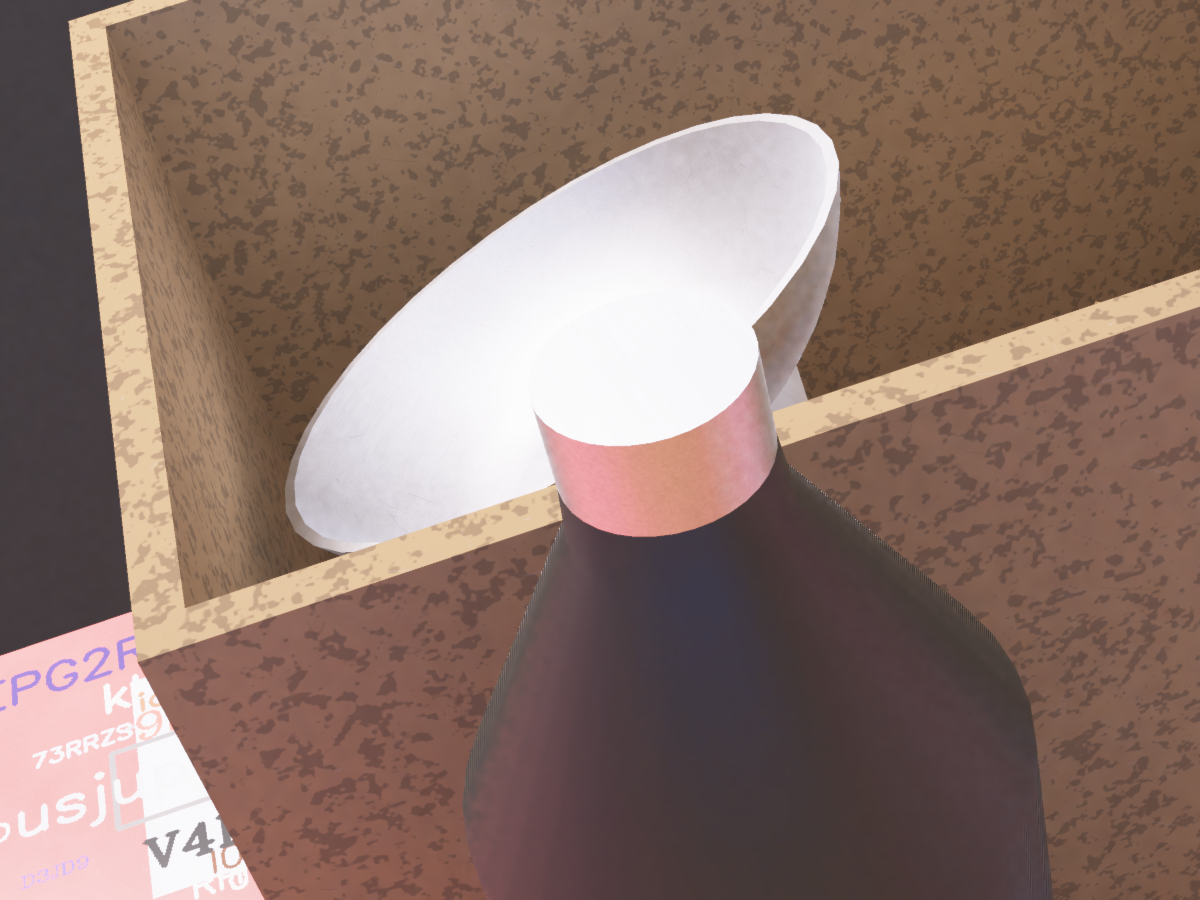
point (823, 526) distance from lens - 11.0 inches
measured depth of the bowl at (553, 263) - 22.7 inches
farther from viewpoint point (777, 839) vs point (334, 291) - point (334, 291)
